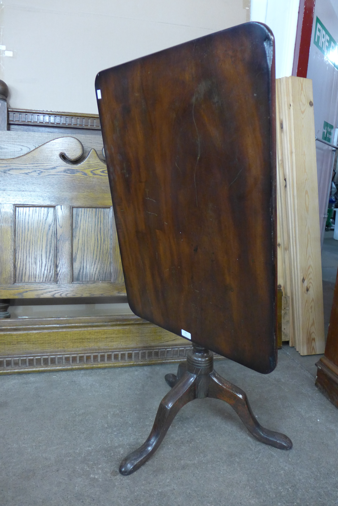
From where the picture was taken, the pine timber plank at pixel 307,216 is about 1.8 m away.
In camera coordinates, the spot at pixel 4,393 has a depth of 1.5 m.
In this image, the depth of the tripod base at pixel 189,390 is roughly 1.3 m.
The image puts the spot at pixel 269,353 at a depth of 1.0 m.
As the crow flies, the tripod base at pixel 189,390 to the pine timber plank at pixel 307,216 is 0.9 m.
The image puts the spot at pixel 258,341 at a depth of 1.1 m.
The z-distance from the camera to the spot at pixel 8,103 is 1.8 m.
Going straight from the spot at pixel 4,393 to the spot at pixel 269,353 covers 0.9 m.
